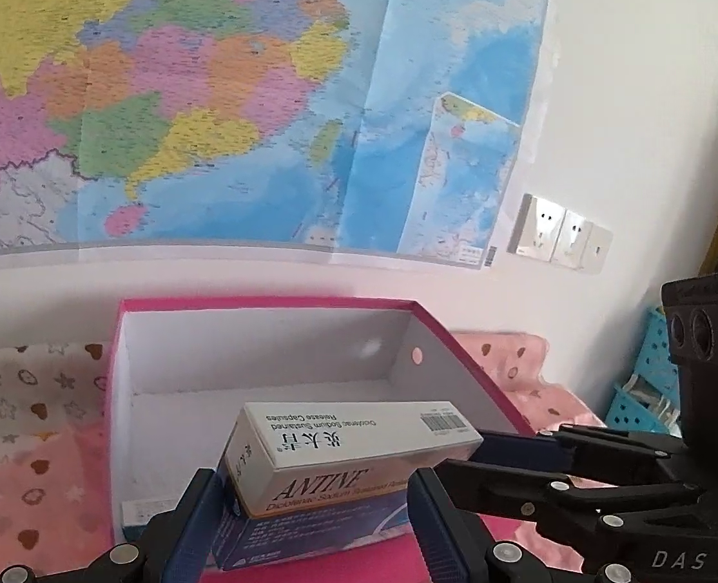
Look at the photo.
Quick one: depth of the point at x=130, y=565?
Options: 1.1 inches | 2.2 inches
2.2 inches
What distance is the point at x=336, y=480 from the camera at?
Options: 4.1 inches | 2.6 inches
4.1 inches
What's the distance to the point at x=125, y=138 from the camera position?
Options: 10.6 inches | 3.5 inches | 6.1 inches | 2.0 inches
10.6 inches
